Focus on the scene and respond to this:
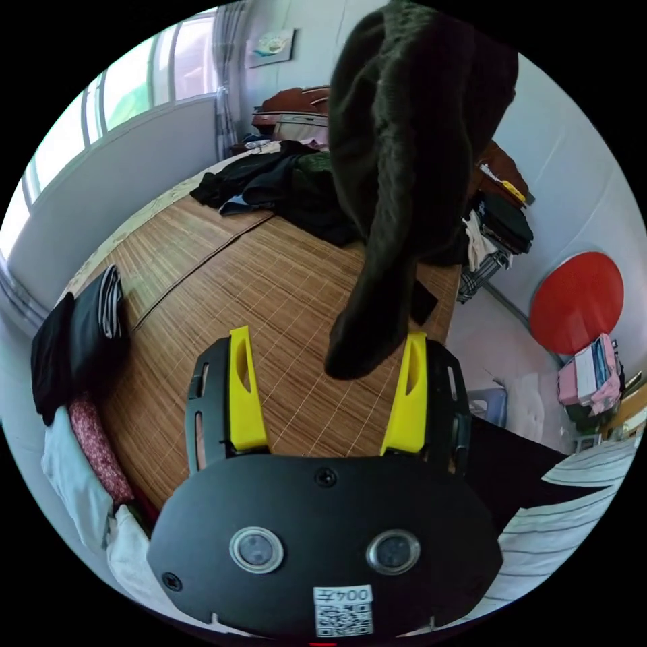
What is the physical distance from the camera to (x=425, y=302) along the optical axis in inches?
22.29

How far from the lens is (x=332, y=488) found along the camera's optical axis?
0.042 m

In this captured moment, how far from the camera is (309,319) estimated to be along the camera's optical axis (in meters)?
0.514

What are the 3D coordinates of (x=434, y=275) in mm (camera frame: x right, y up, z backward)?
(413, 207, -646)

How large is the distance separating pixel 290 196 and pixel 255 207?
16.4 centimetres

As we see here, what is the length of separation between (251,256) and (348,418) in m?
0.579

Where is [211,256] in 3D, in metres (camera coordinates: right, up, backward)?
(-0.414, 0.261, -0.570)

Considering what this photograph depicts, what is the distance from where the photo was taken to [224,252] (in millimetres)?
584

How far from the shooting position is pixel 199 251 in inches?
22.61

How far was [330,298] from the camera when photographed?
551mm

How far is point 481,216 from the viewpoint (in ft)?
2.680

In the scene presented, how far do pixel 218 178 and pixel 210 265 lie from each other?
64.3 cm

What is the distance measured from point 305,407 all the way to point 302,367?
0.096 m

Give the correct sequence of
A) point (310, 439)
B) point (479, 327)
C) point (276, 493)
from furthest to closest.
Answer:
point (479, 327)
point (310, 439)
point (276, 493)

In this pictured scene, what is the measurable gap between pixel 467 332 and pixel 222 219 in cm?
190.5

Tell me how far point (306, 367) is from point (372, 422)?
208 millimetres

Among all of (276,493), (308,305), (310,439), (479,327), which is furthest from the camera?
(479,327)

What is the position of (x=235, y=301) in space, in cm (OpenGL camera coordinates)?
(-26.7, 8.2, -50.8)

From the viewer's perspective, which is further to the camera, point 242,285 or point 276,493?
point 242,285

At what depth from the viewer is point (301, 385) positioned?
1.432 ft

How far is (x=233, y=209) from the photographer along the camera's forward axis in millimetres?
674

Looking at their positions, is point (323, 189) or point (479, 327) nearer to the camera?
point (323, 189)
